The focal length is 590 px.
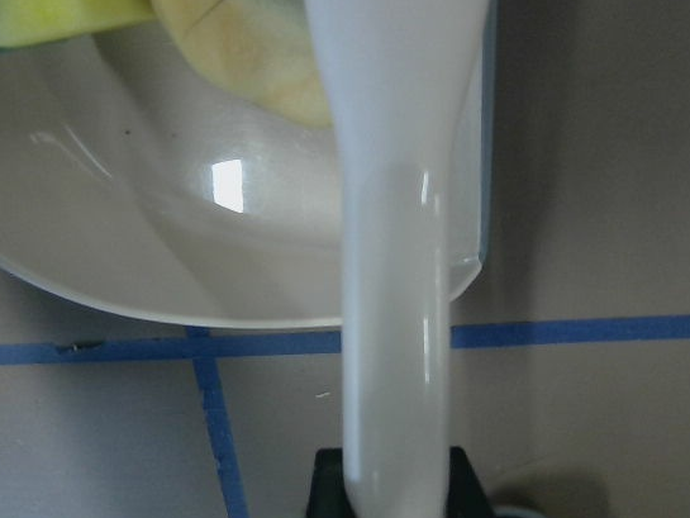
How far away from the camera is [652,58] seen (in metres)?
0.179

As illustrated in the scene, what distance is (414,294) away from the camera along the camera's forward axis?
11.5cm

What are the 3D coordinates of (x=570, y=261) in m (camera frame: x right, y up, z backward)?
(0.080, -0.001, -0.206)

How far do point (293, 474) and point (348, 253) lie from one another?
0.547 feet

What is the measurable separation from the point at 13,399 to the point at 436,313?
220 mm

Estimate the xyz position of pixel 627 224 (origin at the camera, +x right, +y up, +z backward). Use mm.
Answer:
(96, 12, -199)

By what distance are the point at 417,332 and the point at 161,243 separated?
0.414 ft

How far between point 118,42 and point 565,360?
19.2 centimetres

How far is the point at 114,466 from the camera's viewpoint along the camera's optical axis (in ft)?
0.865

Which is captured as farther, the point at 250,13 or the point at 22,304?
the point at 22,304

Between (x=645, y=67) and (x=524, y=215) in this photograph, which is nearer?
(x=645, y=67)

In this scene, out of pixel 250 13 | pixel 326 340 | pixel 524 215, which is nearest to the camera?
pixel 250 13

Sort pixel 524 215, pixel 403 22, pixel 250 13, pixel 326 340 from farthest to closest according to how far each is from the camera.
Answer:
pixel 326 340
pixel 524 215
pixel 250 13
pixel 403 22

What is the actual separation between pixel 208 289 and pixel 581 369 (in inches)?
5.63

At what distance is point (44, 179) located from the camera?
8.09 inches

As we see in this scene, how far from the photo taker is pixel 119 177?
207mm

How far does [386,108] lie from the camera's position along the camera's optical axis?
0.356ft

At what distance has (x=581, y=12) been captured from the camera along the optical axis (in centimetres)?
17.6

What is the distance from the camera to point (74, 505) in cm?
27.6

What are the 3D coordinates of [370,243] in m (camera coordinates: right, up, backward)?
(0.005, 0.003, -0.115)

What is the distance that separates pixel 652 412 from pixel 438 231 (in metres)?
0.164

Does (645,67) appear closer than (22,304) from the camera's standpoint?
Yes

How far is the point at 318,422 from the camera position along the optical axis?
242 millimetres
